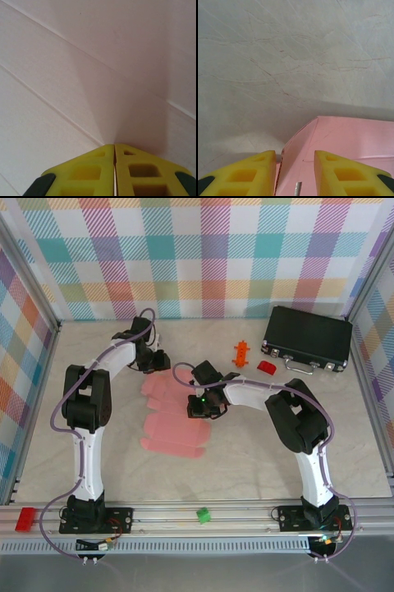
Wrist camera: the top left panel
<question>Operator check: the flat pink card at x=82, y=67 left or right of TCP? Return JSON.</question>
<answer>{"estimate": "left"}</answer>
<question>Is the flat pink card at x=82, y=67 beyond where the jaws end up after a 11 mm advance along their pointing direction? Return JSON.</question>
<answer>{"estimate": true}</answer>
